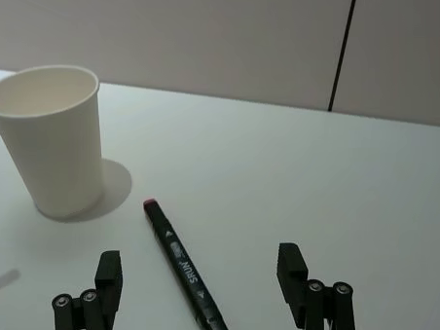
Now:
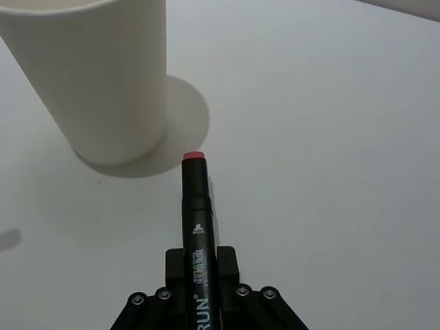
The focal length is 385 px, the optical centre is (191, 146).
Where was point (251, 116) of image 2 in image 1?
[162, 176]
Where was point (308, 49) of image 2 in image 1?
[192, 130]
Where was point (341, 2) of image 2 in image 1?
[209, 99]
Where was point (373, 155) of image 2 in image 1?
[243, 185]
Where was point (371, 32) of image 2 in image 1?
[230, 115]
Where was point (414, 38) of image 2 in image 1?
[257, 115]
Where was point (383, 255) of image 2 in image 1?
[258, 239]
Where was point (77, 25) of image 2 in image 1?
[55, 121]
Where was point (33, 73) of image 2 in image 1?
[21, 156]
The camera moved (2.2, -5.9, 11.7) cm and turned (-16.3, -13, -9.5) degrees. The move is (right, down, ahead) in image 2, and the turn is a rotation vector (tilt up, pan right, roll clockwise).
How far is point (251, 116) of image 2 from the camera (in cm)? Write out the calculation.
In image 1: (162, 176)
Lens distortion: small
Without the rotation = (162, 176) rotated by (16.3, 13, 9.5) degrees = (255, 67)
Parallax in y = 67 - 116 = -49 px
Pixels from centre = 67 - 146 = -79 px
Depth = (focal length × move down - pixels from centre × move ahead) / parallax = (385 × (-5.9) - (-79) × 11.7) / (-49) = (-2271.5 - (-924.3)) / (-49) = -1347.2 / (-49) = 27.5 cm
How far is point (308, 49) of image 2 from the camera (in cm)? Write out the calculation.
In image 1: (192, 130)
Lens distortion: small
Without the rotation = (192, 130) rotated by (16.3, 13, 9.5) degrees = (296, 22)
Parallax in y = 22 - 49 = -27 px
Pixels from centre = 22 - 146 = -124 px
Depth = (focal length × move down - pixels from centre × move ahead) / parallax = (385 × (-5.9) - (-124) × 11.7) / (-27) = (-2271.5 - (-1450.8)) / (-27) = -820.7 / (-27) = 30.4 cm
